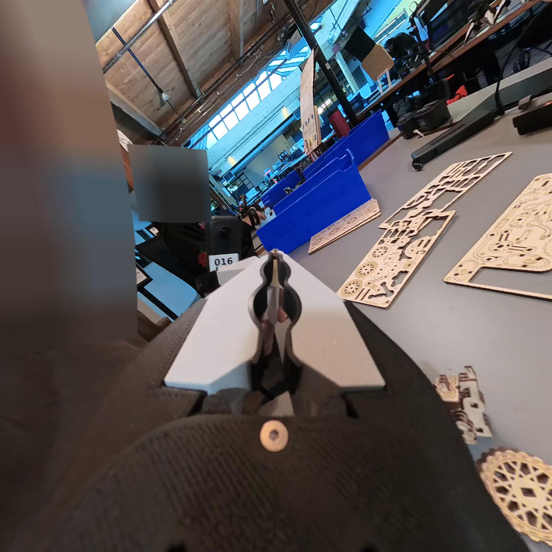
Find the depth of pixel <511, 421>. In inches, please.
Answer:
5.1 in
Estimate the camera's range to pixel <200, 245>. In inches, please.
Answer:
47.0 in
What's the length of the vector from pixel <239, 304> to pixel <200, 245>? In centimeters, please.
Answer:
117.6 cm
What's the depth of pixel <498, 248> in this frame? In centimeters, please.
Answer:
21.6 cm
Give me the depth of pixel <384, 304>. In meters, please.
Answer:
0.256 m
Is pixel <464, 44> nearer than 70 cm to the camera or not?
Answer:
No
